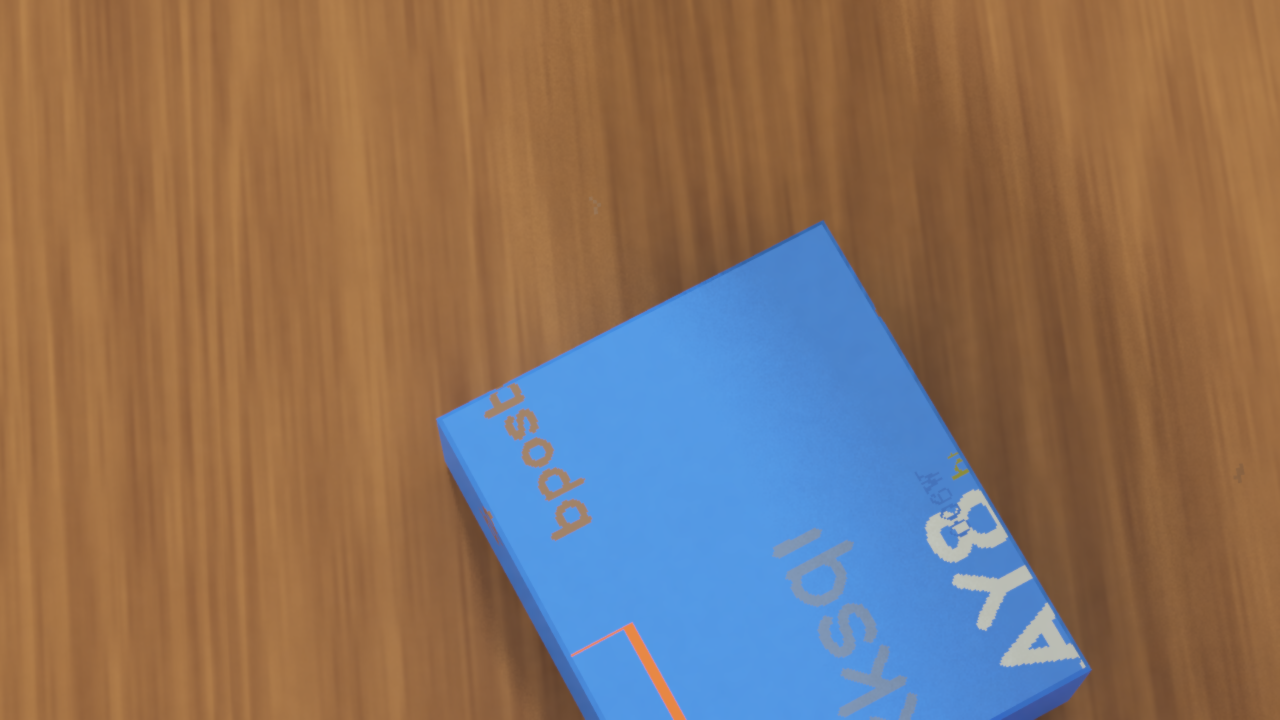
The spot at pixel x=944, y=474 and the box near x=757, y=516 sit about 0.032 m from each other.
The spot at pixel x=687, y=635 and the spot at pixel x=621, y=392 sit about 0.042 m from each other.
The spot at pixel x=962, y=82 and the spot at pixel x=1130, y=153 sit about 0.033 m from each other.
The spot at pixel x=524, y=429 and the spot at pixel x=1084, y=191 sit about 0.116 m from each other.
The distance from the camera to the box near x=757, y=516 comes out to 0.487 m.
